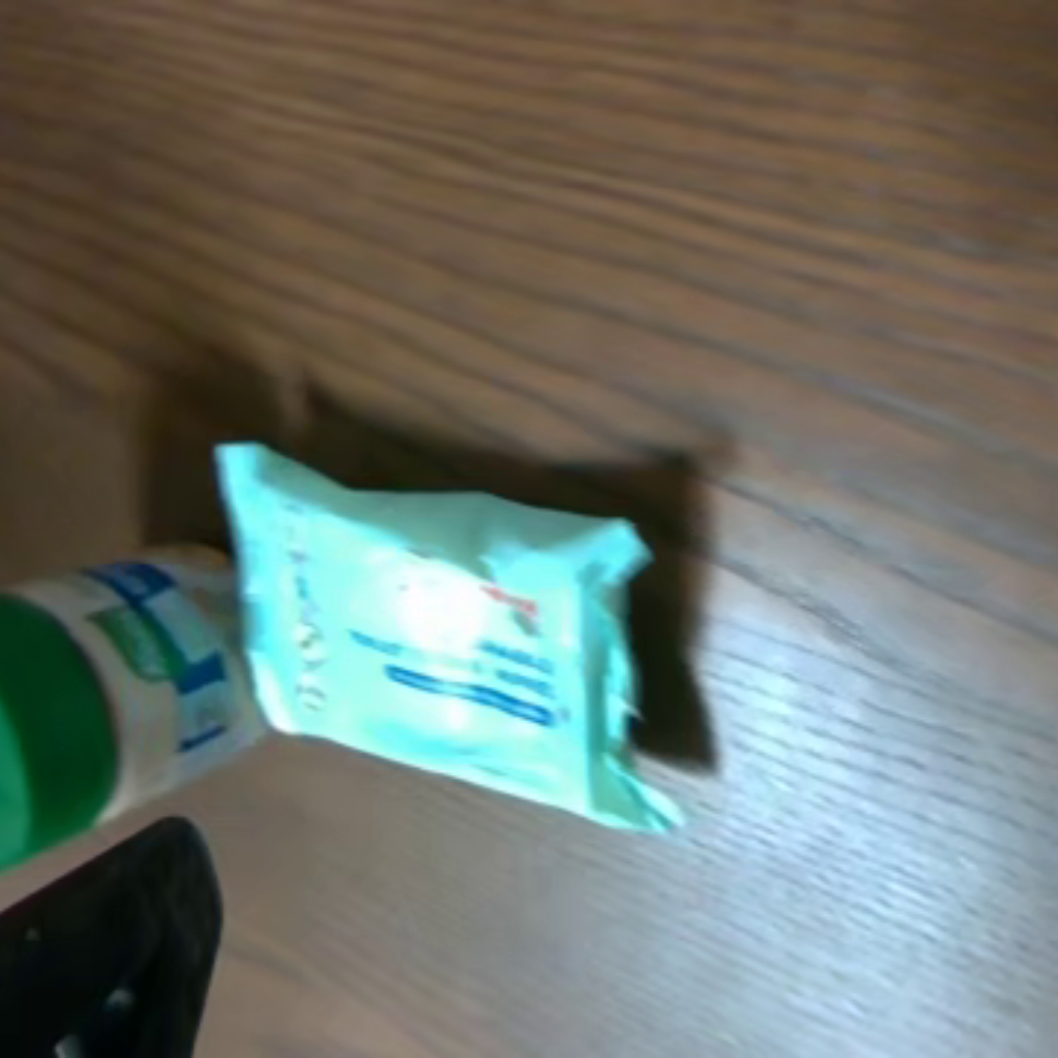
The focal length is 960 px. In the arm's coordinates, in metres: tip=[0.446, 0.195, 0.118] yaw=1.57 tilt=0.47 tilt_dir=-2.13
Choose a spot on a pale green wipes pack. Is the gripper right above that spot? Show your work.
Pale green wipes pack: pixel (433, 601)
Going straight down, the gripper lands at: (902, 589)
Error right in the image ≈ -0.102 m
Error up in the image ≈ -0.007 m
Image right, in the arm's axes = (cos(yaw), sin(yaw)) = (cos(1.57), sin(1.57)) = (0.001, 1.000)
Image up, in the arm's axes = (-sin(yaw), cos(yaw)) = (-1.000, 0.001)
Move = error right * image right + error up * image up = -0.102 * (0.001, 1.000) + (-0.007) * (-1.000, 0.001) = (0.007, -0.102) m
Target = tip + move = (0.446, 0.195) + (0.007, -0.102) = (0.453, 0.093) m
Length of the move = sqrt(0.007^2 + (-0.102)^2) = 0.102 m
Lined up (within 0.02 m)? 0.102 >= 0.02, so no
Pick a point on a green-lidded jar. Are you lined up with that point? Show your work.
Green-lidded jar: pixel (54, 695)
Going straight down, the gripper lands at: (902, 589)
Error right in the image ≈ -0.182 m
Error up in the image ≈ -0.028 m
Image right, in the arm's axes = (cos(yaw), sin(yaw)) = (cos(1.57), sin(1.57)) = (0.001, 1.000)
Image up, in the arm's axes = (-sin(yaw), cos(yaw)) = (-1.000, 0.001)
Move = error right * image right + error up * image up = -0.182 * (0.001, 1.000) + (-0.028) * (-1.000, 0.001) = (0.028, -0.182) m
Target = tip + move = (0.446, 0.195) + (0.028, -0.182) = (0.474, 0.013) m
Length of the move = sqrt(0.028^2 + (-0.182)^2) = 0.184 m
Lined up (within 0.02 m)? 0.184 >= 0.02, so no
